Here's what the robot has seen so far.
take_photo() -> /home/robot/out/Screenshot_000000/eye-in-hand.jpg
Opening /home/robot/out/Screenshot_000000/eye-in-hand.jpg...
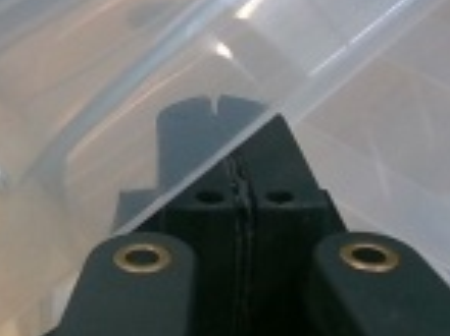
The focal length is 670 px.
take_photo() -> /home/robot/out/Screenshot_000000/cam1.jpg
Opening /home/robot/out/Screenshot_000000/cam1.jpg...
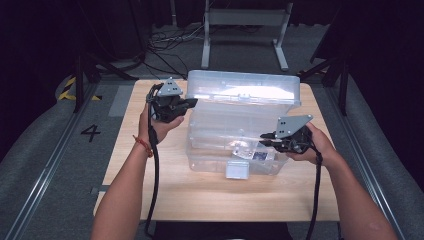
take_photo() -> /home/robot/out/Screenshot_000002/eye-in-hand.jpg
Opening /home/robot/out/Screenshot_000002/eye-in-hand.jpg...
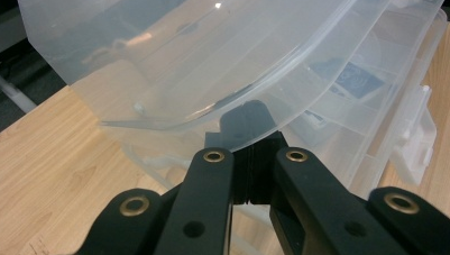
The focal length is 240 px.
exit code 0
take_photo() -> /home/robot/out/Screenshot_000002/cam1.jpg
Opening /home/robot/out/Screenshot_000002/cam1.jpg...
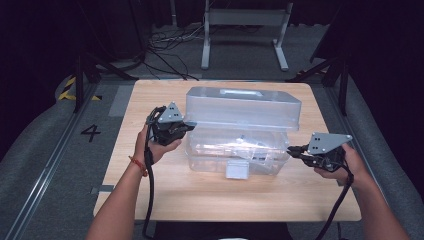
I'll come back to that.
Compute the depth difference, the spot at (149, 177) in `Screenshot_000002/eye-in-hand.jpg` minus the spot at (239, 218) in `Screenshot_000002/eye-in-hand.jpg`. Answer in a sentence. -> It's 4.1 centimeters deeper.
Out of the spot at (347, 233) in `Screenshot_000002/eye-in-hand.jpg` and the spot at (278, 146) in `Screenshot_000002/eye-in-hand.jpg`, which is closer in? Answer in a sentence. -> Pretty sure it's the spot at (347, 233) in `Screenshot_000002/eye-in-hand.jpg`.
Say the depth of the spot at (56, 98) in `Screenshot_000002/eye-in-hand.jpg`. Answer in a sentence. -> I'd say 39.7 centimeters.
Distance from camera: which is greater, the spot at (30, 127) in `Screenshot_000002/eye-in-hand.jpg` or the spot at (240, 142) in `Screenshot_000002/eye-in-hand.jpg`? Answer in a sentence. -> My answer is the spot at (30, 127) in `Screenshot_000002/eye-in-hand.jpg`.
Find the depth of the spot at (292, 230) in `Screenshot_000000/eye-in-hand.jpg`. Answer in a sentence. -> It's 9.0 centimeters away.
